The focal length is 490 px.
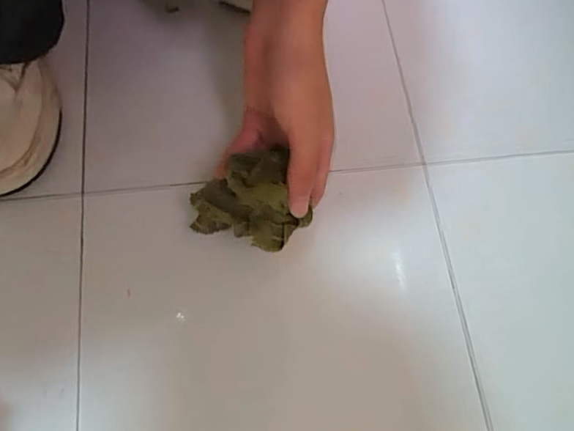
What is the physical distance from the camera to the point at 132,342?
0.386 metres

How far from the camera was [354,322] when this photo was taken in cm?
40.6

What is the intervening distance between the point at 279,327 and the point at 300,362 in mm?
33

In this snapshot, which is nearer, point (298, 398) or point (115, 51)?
point (298, 398)

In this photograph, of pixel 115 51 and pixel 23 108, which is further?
pixel 115 51

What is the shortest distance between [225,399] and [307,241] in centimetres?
14.6

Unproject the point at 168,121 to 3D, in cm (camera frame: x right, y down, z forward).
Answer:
(-10.9, -8.7, 44.7)

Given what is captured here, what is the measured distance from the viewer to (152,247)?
41.1cm

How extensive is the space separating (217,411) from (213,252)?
0.128 metres

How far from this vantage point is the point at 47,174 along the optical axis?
0.412 metres

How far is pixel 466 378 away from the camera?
15.00 inches

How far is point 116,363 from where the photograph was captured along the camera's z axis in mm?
377

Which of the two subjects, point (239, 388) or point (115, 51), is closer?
point (239, 388)

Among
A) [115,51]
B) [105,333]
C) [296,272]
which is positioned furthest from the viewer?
[115,51]

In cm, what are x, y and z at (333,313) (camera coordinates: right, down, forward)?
(3.9, 8.2, 41.0)

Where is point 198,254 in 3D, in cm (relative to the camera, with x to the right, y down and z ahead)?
(-7.6, 3.4, 41.8)

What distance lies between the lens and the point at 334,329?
0.406m

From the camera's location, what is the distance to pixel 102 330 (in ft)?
1.247

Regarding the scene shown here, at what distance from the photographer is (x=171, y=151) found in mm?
437

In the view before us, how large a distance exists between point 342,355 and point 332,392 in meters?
0.030

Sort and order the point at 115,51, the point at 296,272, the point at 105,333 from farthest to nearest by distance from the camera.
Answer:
the point at 115,51, the point at 296,272, the point at 105,333

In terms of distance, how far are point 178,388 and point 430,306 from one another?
21.5 centimetres

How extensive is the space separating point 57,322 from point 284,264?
0.610ft
